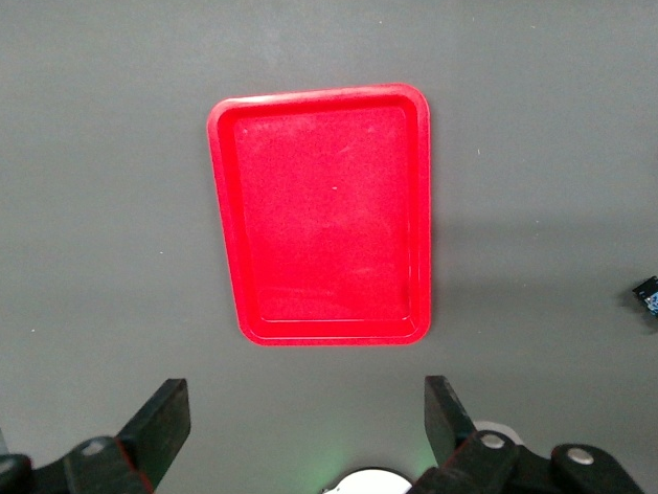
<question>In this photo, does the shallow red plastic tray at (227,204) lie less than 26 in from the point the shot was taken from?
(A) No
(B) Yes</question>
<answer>B</answer>
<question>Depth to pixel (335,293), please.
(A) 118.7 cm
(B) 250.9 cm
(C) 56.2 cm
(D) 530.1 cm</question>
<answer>C</answer>
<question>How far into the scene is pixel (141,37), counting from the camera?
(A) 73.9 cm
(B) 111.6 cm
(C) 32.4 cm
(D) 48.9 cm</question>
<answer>D</answer>
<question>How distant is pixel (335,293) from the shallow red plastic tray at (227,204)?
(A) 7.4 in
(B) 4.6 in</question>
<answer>A</answer>
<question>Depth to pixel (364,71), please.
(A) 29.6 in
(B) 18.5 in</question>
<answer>B</answer>
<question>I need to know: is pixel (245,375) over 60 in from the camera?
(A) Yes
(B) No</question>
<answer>B</answer>
